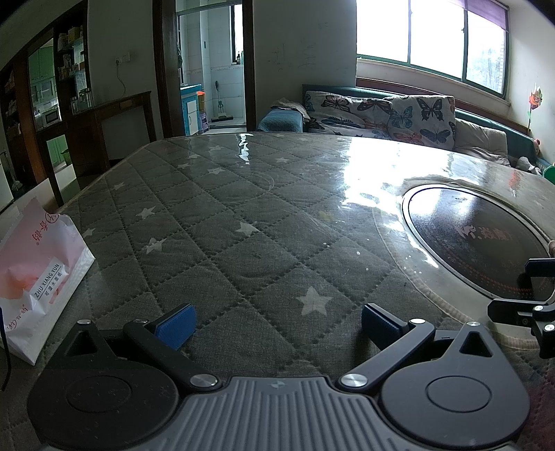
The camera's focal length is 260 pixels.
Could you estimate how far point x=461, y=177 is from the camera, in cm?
Somewhere near 35 centimetres.

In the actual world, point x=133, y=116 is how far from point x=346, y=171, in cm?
226 centimetres or so.

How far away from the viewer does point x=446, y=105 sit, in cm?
It's 138 centimetres away.

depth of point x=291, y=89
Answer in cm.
Approximately 169 centimetres.

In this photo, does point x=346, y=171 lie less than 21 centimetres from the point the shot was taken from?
No

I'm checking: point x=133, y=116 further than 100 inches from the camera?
No

